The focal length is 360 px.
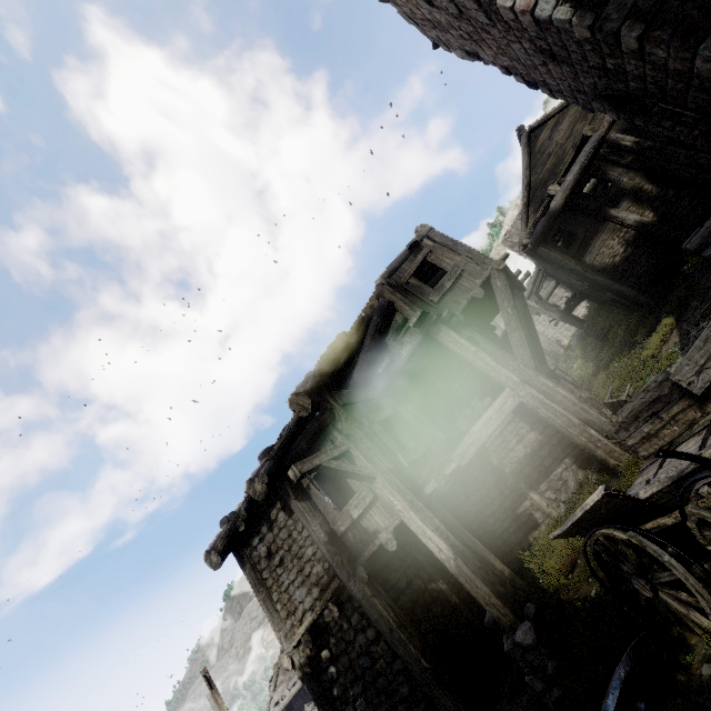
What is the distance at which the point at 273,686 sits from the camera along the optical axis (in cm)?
3353

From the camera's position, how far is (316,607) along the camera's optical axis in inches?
308

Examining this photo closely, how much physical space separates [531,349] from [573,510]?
4.55m

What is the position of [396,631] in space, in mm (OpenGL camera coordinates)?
(761, -5178, -6668)

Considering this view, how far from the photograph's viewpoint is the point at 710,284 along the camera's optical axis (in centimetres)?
950

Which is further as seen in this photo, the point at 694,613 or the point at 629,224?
the point at 629,224

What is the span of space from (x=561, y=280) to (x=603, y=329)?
5884 mm

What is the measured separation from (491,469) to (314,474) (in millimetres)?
5538

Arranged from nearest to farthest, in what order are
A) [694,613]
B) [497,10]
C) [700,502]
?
[700,502]
[694,613]
[497,10]

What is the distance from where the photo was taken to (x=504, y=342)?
13391 mm

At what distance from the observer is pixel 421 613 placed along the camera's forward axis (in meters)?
7.30

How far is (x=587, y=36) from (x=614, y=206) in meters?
11.2

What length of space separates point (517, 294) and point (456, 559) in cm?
1140

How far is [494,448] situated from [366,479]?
6158 mm

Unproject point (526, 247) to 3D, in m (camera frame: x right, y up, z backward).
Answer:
(7.87, 5.00, -16.41)

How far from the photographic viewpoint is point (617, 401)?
30.6 ft

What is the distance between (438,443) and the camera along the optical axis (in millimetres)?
9297

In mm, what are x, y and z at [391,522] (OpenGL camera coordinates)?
(707, -3274, -6961)

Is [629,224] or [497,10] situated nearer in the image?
[497,10]

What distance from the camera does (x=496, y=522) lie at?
34.2 ft

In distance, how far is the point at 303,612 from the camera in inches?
315

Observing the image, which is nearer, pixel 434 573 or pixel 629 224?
pixel 434 573

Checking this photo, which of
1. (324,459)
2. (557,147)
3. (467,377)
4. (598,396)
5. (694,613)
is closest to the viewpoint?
(694,613)
